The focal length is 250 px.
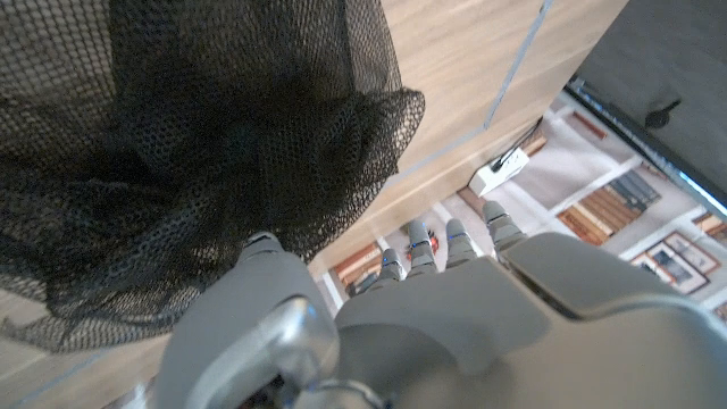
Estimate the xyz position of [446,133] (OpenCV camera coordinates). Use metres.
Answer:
(0.149, -0.119, 0.424)

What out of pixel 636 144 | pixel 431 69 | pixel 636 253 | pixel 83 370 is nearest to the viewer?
pixel 431 69

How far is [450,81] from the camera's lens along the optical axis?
1.054 ft

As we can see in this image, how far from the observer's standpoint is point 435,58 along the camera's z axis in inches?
10.88

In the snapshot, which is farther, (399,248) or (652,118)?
(652,118)

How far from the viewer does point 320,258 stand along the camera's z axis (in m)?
0.58

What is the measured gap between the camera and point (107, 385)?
51.5cm

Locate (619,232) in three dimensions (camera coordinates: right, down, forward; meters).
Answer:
(0.635, 0.048, 0.614)

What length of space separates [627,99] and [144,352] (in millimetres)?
2332

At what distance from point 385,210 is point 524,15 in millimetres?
358

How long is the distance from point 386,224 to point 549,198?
0.45m

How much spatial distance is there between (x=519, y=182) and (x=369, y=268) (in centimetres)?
48.5

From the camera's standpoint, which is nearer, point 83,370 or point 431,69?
point 431,69

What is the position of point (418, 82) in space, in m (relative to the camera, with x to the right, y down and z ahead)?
(0.070, -0.137, 0.293)

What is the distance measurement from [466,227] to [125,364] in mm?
789

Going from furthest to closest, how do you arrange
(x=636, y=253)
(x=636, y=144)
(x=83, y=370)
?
(x=636, y=144) > (x=636, y=253) > (x=83, y=370)

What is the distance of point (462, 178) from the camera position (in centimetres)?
67.0

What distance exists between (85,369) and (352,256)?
522mm

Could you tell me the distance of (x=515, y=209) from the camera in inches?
27.17

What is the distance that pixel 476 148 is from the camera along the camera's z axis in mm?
553

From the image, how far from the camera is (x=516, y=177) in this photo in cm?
73.0

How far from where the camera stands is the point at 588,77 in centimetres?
159.4

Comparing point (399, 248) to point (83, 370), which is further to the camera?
point (399, 248)
